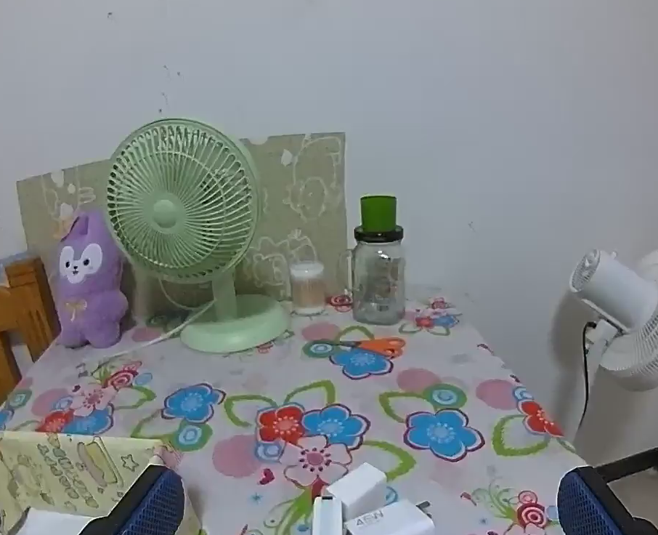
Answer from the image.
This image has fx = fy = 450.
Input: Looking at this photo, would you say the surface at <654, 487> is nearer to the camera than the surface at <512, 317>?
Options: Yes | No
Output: No
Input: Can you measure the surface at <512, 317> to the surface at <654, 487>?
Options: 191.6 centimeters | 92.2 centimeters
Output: 92.2 centimeters
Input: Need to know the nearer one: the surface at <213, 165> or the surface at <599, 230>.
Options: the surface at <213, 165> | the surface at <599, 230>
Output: the surface at <213, 165>
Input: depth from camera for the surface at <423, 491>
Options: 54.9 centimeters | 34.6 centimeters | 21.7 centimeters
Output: 34.6 centimeters
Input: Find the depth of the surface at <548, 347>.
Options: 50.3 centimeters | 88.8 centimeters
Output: 88.8 centimeters
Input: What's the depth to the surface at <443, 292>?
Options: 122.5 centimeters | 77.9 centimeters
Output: 77.9 centimeters
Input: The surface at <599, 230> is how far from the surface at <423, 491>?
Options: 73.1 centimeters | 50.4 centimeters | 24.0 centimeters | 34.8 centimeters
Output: 73.1 centimeters
